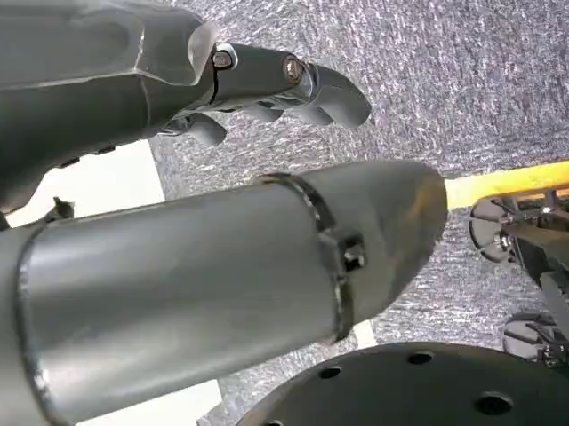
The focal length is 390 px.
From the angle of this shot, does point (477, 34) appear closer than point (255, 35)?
Yes

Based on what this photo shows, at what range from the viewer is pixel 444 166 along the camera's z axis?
1.743ft

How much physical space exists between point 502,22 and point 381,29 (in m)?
0.151

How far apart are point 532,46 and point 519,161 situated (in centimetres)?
12.9

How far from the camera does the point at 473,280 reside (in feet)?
1.755

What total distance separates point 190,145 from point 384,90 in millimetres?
458

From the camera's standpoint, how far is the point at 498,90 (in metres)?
0.476

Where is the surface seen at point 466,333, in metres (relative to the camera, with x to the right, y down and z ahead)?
(0.256, 0.170, 0.554)

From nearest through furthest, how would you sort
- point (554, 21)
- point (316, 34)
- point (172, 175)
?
1. point (554, 21)
2. point (316, 34)
3. point (172, 175)

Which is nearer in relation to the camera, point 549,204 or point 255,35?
point 549,204

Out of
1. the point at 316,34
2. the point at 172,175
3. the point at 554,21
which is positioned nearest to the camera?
the point at 554,21

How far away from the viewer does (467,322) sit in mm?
552

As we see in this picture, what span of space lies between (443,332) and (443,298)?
5.3cm

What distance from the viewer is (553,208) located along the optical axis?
1.408 feet

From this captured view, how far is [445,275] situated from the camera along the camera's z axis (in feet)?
1.830

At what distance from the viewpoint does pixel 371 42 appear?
56.1cm

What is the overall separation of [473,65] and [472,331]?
1.167 feet

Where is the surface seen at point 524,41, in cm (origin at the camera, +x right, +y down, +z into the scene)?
(27.2, -19.6, 45.2)

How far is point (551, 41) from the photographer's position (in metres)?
0.437

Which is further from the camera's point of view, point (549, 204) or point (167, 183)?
point (167, 183)

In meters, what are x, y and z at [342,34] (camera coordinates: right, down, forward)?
(0.087, -0.269, 0.585)

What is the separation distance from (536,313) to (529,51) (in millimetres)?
317

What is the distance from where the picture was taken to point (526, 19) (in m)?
0.446
